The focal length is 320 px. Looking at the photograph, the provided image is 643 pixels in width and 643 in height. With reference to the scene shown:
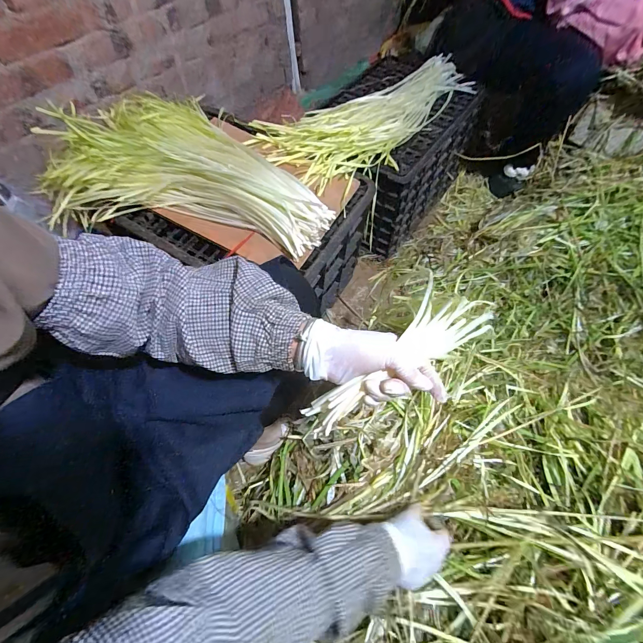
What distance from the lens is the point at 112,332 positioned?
0.29 m

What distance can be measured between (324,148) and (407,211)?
294mm

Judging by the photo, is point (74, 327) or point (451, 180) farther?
point (451, 180)

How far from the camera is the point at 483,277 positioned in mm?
841

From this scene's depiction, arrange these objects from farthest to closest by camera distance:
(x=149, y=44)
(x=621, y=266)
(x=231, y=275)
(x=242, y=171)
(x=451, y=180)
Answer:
(x=451, y=180) → (x=149, y=44) → (x=621, y=266) → (x=242, y=171) → (x=231, y=275)

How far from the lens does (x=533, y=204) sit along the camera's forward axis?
2.707ft

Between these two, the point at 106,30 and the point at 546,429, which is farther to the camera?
the point at 106,30

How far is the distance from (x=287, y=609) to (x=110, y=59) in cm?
119.9

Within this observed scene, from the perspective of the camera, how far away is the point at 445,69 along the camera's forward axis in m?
0.91

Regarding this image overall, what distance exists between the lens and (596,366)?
716 mm

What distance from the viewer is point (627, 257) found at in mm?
747

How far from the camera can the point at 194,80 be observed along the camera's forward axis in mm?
1018

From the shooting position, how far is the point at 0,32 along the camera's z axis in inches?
25.80

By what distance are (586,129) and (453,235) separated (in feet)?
1.57

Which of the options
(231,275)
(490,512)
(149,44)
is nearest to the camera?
(231,275)

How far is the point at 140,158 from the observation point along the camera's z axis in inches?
23.09

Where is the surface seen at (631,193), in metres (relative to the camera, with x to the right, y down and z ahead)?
(0.773, -0.320, 0.786)

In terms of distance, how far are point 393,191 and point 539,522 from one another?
681mm

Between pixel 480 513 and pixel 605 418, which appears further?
pixel 605 418

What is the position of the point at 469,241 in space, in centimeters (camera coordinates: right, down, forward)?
(41.1, -22.3, 87.9)

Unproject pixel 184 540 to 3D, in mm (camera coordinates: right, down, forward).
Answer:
(-173, 277, 399)

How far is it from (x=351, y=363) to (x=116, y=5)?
1035 millimetres

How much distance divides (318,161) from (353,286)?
351 mm
